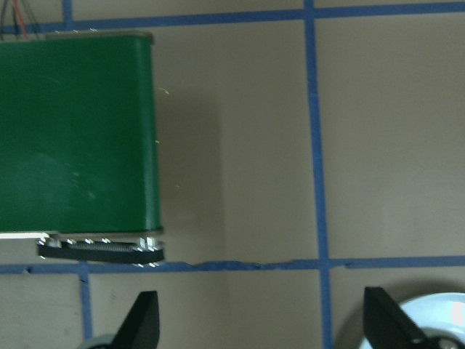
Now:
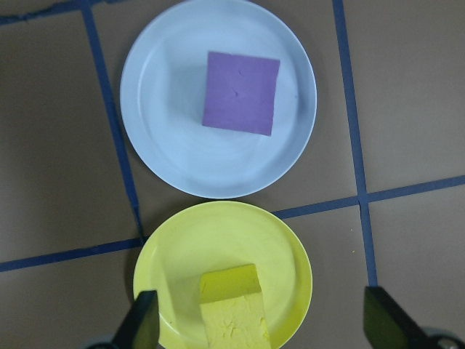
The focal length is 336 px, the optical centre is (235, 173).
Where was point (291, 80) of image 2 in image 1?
out of view
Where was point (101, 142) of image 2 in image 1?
out of view
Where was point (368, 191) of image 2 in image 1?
out of view
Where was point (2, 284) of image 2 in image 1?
out of view
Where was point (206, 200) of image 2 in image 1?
out of view
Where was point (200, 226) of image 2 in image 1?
out of view
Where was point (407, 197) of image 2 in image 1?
out of view
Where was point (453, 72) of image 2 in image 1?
out of view
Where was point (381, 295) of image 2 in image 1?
on the gripper
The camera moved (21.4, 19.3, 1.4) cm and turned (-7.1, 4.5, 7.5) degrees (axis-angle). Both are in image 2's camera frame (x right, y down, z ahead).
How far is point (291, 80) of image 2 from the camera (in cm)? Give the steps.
Same point in image 1: out of view, so can't triangulate
Estimated depth ≈ 34.9 cm
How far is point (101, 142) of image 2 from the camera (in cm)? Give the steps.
Same point in image 1: out of view, so can't triangulate
Estimated depth ≈ 35.5 cm
